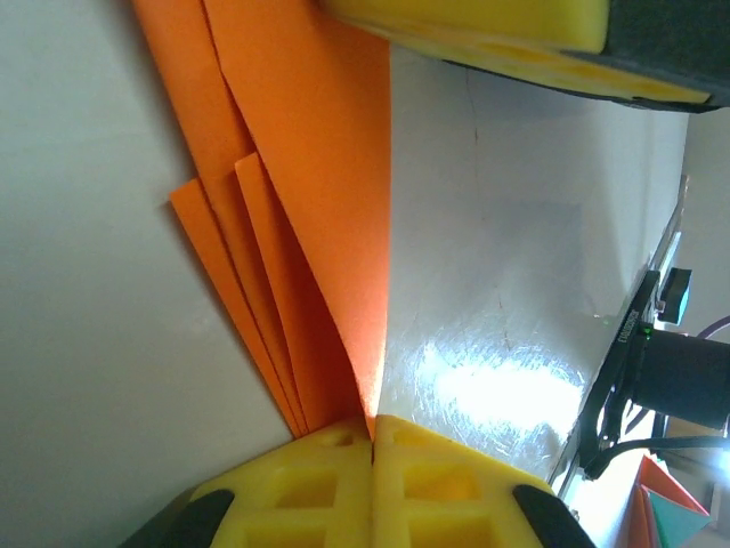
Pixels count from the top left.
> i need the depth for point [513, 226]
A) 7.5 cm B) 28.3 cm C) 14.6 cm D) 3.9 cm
C
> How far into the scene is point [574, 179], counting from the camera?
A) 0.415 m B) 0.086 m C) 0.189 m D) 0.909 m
C
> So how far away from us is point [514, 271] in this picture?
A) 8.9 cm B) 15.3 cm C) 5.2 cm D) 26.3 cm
B
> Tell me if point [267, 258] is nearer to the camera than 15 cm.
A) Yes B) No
A
